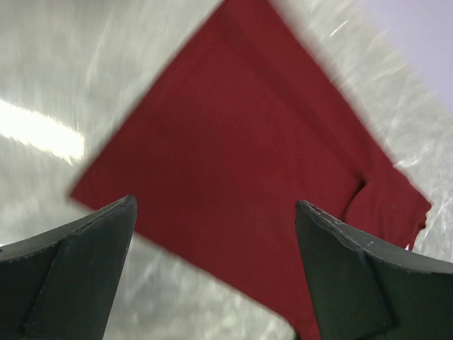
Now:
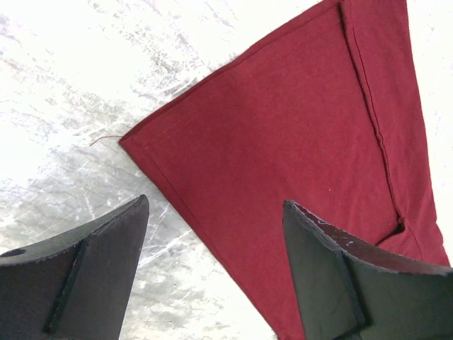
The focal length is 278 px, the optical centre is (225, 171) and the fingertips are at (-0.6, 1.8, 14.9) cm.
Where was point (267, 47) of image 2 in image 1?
[172, 67]
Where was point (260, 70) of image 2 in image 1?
[175, 87]
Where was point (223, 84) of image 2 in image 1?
[144, 114]
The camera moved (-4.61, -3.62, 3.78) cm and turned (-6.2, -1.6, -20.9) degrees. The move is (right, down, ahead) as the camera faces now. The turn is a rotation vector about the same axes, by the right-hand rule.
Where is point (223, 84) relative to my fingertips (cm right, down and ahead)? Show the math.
Match in image 1: (144, 114)
Lens distortion: small
Corrected for the turn = (144, 114) rotated by (6.2, 1.6, 20.9) degrees = (181, 58)
Parallax in x = 181 - 223 = -42 px
Pixels from centre = 181 - 225 = -44 px
Depth = (focal length * move right - pixels from centre * move ahead) / parallax = (278 * (-4.61) - (-44) * 3.78) / (-42) = (-1281.58 - (-166.32)) / (-42) = -1115.26 / (-42) = 26.6 cm
Right of the camera = (x - centre x) * depth / focal length = (223 - 225) * 26.6 / 278 = -0.2 cm
Down from the camera = (y - centre y) * depth / focal length = (84 - 171) * 26.6 / 278 = -8.3 cm
From the fingertips = (right, down, depth) - fingertips = (-0.2, -8.3, 26.6) - (-0.6, 1.8, 14.9) = (0.4, -10.1, 11.7) cm
Would closing now pinch that exact spot? no
